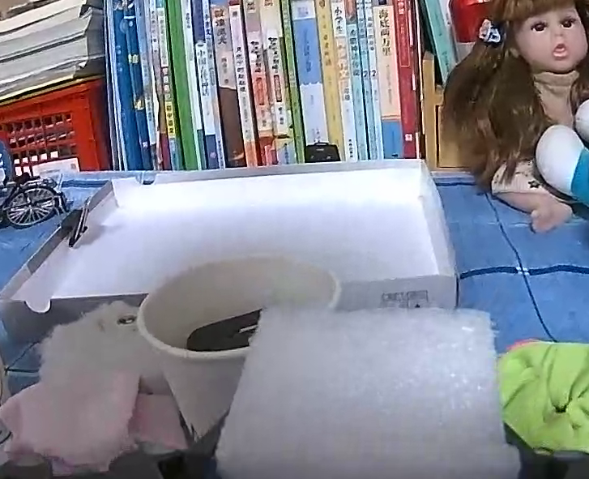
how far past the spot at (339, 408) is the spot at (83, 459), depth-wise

4.4 inches

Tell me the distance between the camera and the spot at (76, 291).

16.6 inches

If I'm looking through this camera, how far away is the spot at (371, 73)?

26.0 inches

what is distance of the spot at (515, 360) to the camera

9.5 inches

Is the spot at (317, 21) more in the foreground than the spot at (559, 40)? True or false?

false

